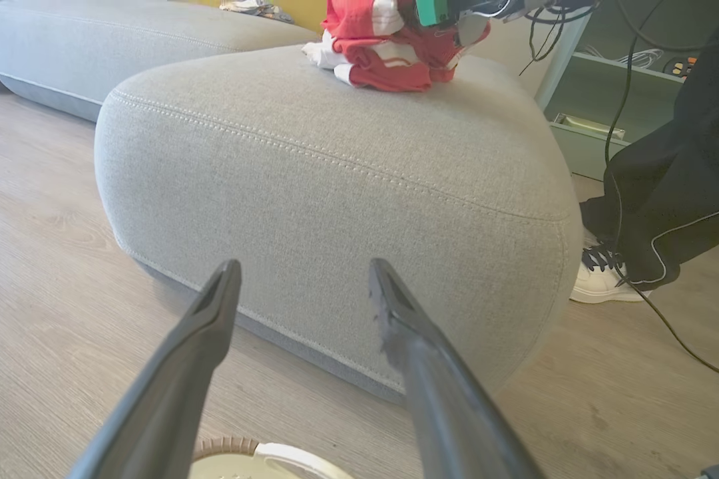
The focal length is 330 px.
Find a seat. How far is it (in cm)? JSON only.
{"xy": [322, 200], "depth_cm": 29.0}
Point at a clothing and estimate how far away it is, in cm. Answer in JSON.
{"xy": [396, 60], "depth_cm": 34.7}
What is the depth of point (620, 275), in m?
0.678
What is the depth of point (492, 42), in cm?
133.2
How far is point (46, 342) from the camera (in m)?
0.468
